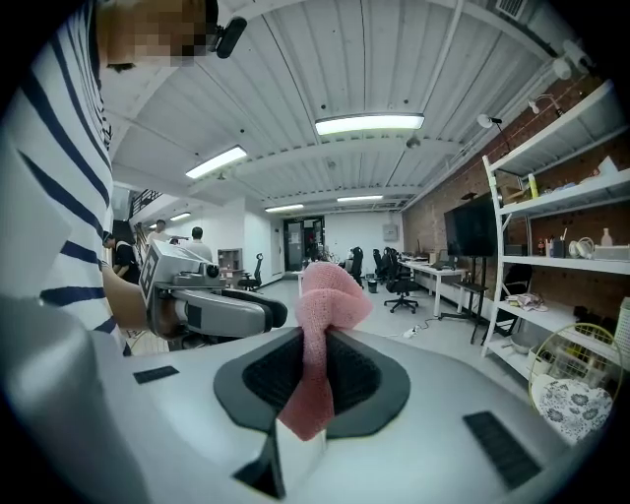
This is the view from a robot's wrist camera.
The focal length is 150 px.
1. Camera-to-cloth seen at [322, 305] range? Reply in plain English.
The cloth seen at [322, 305] has a depth from the camera of 10 centimeters.
2. Camera-to-point [182, 303] range? Reply in plain English.
Point [182, 303] has a depth from the camera of 10 centimeters.
3. Camera-to-point [210, 163] range? Reply in plain English.
Point [210, 163] has a depth from the camera of 165 centimeters.
4. Camera-to-point [275, 150] range? Reply in plain English.
Point [275, 150] has a depth from the camera of 213 centimeters.
